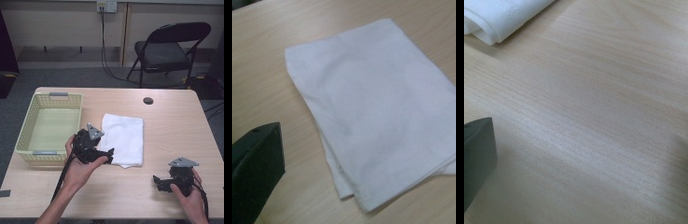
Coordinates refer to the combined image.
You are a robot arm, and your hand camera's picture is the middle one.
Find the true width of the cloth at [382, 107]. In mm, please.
165 millimetres
